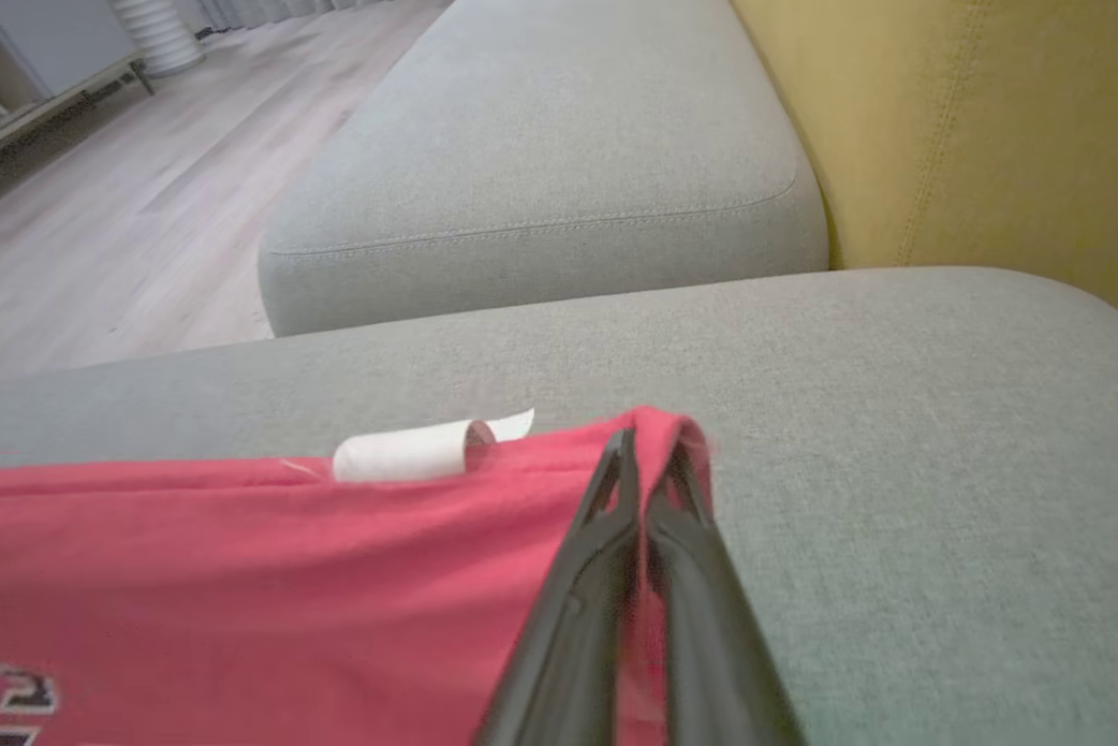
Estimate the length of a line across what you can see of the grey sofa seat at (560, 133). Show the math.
True size ~ 48.6 cm
Edge pixels: (313, 164), (780, 107)
Size in pixels = sqrt((780 - 313)**2 + (164 - 107)**2) = 470 px
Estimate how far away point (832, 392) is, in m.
0.249
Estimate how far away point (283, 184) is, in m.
1.359
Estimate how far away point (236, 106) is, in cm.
185.7
